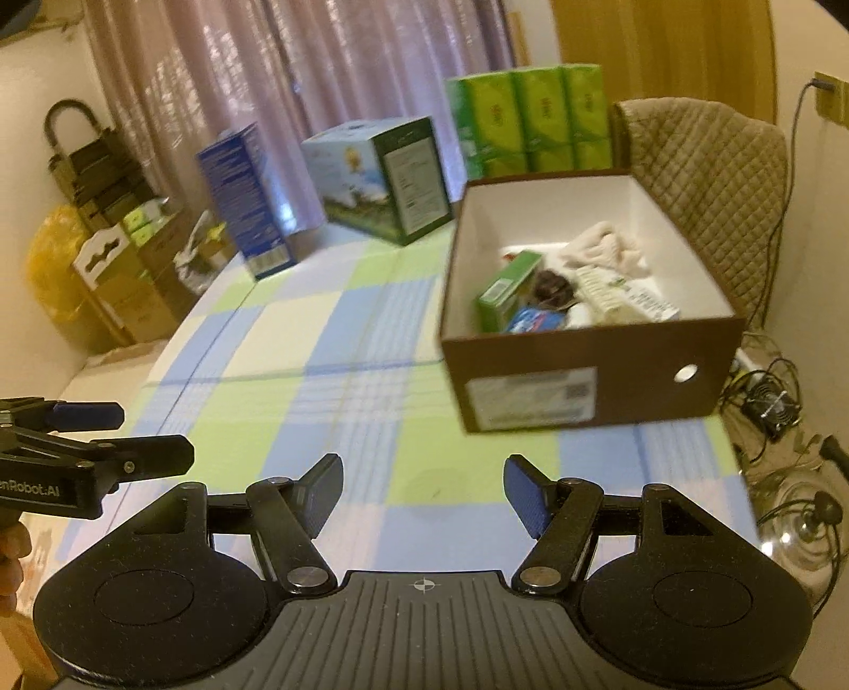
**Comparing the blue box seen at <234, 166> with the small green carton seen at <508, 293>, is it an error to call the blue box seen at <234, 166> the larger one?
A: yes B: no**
B

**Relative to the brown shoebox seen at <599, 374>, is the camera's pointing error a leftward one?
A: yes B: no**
A

